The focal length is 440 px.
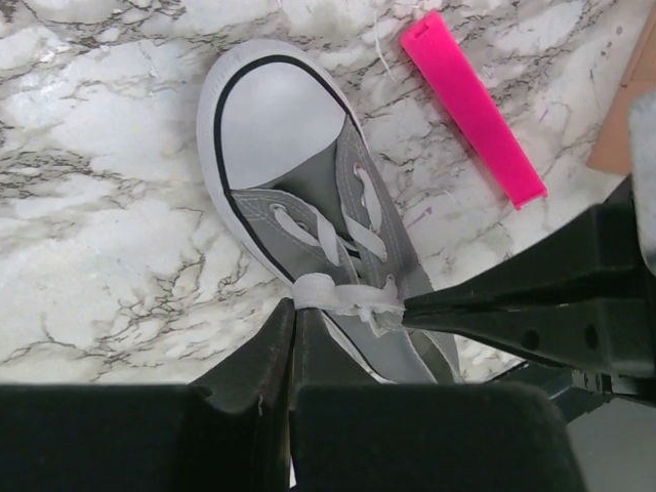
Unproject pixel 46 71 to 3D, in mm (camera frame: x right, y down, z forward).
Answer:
(-130, -80, 201)

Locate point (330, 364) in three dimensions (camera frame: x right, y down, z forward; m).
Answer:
(0.000, 0.023, 0.088)

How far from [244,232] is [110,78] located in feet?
0.325

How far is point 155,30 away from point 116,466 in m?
0.229

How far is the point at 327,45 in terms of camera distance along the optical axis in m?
0.249

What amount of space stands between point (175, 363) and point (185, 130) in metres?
0.145

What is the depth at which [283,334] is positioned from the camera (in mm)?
107

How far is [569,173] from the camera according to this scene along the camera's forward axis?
36.2 cm

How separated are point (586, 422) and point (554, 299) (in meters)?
0.456

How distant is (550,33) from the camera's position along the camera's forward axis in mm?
306

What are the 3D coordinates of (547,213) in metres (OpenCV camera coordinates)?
(0.182, -0.027, 0.369)

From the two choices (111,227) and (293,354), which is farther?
(111,227)

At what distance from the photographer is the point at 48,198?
0.220m

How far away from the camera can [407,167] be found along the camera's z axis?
0.298 meters

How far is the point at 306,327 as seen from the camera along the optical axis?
4.44 inches

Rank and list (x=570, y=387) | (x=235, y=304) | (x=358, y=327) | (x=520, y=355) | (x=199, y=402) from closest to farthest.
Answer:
(x=199, y=402), (x=520, y=355), (x=358, y=327), (x=235, y=304), (x=570, y=387)

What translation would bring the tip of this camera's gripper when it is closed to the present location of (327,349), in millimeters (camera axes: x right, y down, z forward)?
(10, 2, -52)

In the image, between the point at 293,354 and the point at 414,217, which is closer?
the point at 293,354

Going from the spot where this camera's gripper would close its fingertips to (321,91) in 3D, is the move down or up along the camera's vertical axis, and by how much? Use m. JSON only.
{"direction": "up", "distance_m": 0.095}

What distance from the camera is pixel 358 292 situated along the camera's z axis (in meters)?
0.234

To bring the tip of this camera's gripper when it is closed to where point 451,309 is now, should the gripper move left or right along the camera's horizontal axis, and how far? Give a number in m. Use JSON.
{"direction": "right", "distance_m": 0.067}

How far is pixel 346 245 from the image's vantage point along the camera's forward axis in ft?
0.776

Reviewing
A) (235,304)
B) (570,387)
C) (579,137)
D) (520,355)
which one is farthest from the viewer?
(570,387)

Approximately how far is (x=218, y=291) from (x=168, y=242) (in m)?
0.045

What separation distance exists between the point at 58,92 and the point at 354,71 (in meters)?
0.155

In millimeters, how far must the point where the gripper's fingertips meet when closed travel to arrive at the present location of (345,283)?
96

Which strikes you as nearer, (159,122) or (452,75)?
(159,122)
